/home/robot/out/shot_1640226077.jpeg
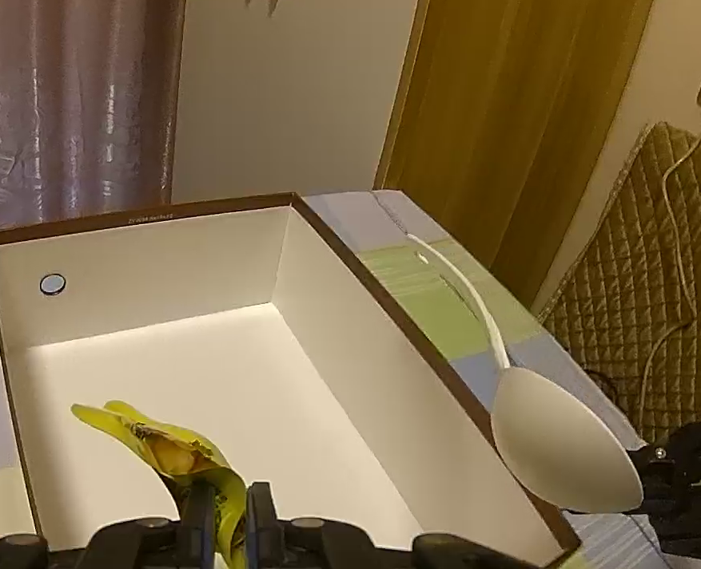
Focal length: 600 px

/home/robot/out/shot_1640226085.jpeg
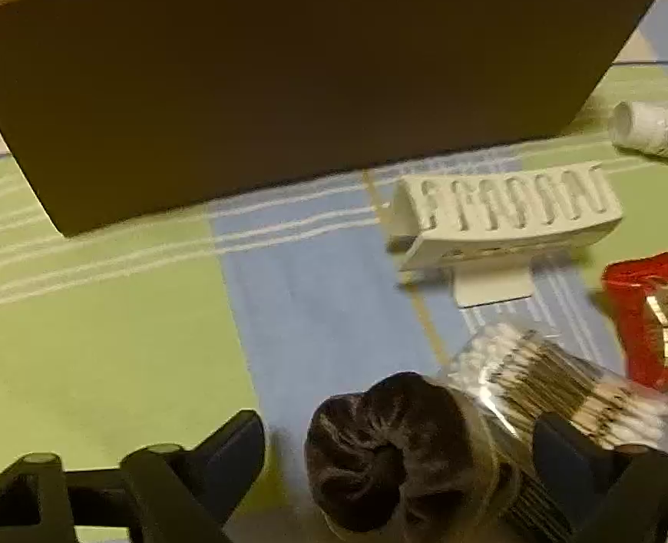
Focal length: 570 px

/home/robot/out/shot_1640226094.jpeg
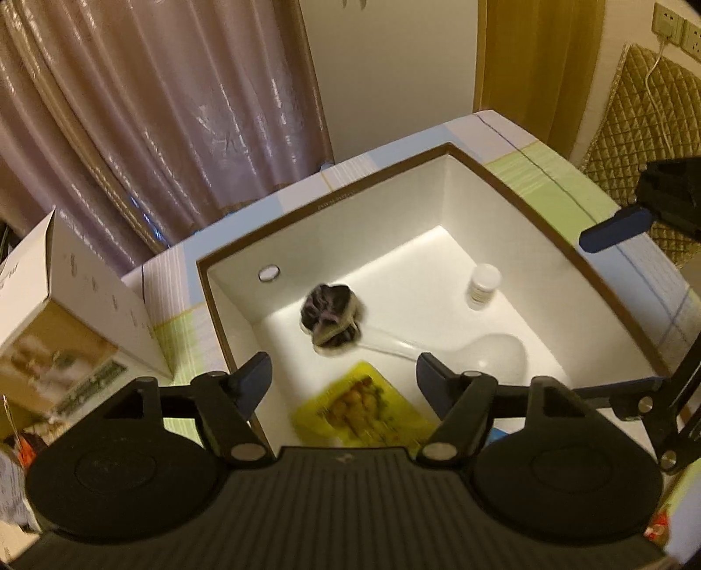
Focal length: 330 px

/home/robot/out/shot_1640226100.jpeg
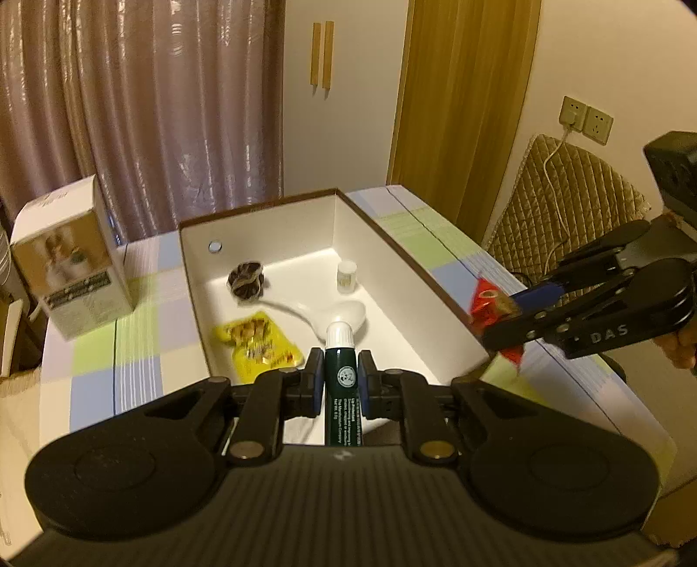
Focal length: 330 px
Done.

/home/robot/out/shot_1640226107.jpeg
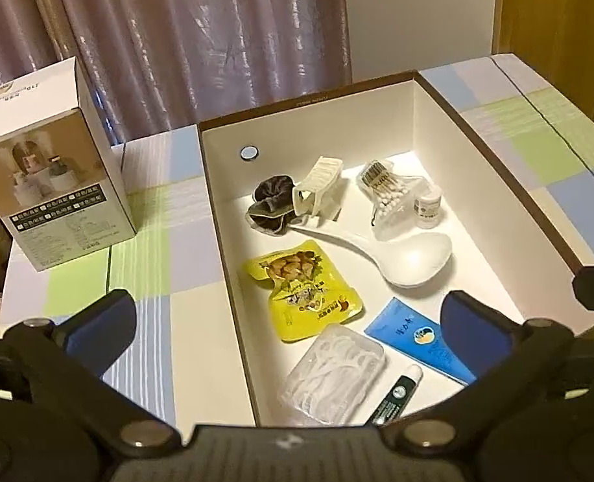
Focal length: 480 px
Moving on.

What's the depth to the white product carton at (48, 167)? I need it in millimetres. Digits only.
426
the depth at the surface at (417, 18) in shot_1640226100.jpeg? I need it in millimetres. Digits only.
506
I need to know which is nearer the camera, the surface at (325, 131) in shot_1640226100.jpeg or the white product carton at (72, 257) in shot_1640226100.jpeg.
white product carton at (72, 257) in shot_1640226100.jpeg
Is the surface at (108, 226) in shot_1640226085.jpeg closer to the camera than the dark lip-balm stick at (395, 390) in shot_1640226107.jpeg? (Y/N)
Y.
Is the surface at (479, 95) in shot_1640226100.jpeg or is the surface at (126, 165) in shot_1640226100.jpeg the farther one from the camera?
surface at (126, 165) in shot_1640226100.jpeg
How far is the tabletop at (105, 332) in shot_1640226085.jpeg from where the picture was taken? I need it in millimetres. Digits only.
200
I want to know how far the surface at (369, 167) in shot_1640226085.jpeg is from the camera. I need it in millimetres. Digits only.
245
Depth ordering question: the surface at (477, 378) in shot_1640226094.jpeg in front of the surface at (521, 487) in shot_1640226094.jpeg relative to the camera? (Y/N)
N.
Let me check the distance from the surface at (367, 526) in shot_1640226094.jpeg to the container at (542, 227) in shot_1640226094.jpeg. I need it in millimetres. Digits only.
241
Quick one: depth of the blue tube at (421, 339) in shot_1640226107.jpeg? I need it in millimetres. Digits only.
399
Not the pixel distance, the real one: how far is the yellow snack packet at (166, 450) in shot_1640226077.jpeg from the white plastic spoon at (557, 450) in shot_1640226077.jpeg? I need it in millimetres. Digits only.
139
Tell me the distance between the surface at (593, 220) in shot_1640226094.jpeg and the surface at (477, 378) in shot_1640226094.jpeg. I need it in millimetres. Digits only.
395
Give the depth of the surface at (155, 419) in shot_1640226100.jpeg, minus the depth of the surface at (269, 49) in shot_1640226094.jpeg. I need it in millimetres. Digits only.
-877
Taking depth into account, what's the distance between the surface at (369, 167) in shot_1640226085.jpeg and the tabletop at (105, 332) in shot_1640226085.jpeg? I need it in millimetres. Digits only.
129
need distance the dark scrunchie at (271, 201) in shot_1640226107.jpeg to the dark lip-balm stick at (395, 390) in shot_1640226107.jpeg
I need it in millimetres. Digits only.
228
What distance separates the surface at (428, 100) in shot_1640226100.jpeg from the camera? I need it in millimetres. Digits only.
657
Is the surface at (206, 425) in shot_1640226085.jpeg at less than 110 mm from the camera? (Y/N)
N.
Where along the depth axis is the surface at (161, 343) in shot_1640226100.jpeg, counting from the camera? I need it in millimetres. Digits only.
382
